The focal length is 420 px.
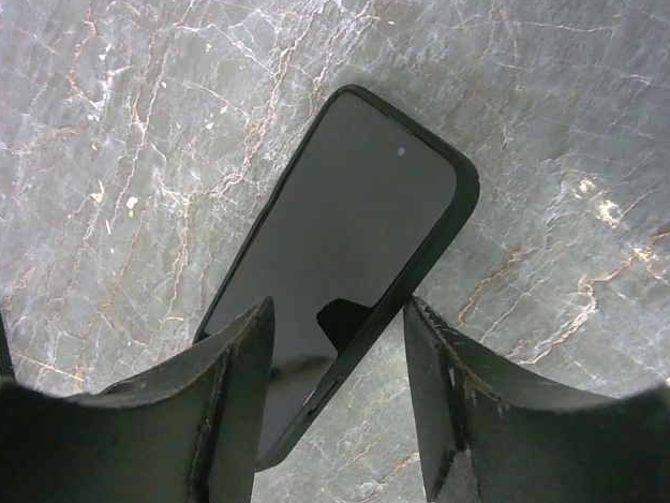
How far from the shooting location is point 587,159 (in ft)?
0.464

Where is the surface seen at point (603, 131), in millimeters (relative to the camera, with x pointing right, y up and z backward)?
(90, 40, -139)

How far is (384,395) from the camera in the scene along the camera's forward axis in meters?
0.184

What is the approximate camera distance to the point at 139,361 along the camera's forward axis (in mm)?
239

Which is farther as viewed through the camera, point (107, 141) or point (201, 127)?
point (107, 141)

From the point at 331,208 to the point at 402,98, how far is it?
51 mm

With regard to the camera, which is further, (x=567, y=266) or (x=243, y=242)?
(x=243, y=242)

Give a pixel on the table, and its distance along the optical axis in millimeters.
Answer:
(112, 124), 220 millimeters

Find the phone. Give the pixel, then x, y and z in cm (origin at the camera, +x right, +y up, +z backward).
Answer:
(354, 216), at (0.8, 1.4, -16.5)

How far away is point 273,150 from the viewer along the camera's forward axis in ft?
0.612

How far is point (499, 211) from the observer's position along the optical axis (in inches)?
6.10

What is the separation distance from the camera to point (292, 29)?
17.5cm

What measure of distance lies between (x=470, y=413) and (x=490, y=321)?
0.097 meters

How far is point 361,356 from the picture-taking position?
0.178 m

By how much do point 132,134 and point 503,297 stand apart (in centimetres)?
19.4

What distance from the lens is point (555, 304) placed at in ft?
0.499

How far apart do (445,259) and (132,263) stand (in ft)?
0.547

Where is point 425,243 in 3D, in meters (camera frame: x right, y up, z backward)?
(0.033, 0.003, -0.153)
